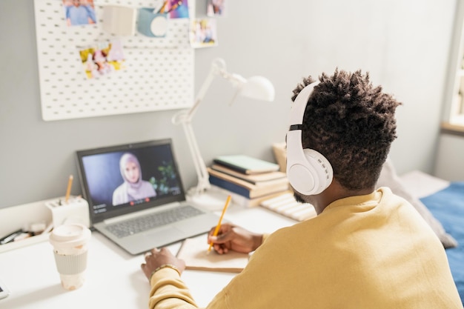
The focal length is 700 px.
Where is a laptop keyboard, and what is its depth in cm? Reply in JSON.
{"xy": [152, 221], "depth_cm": 194.4}
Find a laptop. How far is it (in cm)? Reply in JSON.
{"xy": [138, 196], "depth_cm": 201.0}
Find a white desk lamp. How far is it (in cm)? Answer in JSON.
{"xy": [187, 116], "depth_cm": 209.8}
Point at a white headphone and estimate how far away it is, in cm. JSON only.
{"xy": [305, 160], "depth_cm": 139.5}
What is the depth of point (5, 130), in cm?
181.8
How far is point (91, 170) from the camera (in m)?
1.936
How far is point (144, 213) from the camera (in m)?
1.998
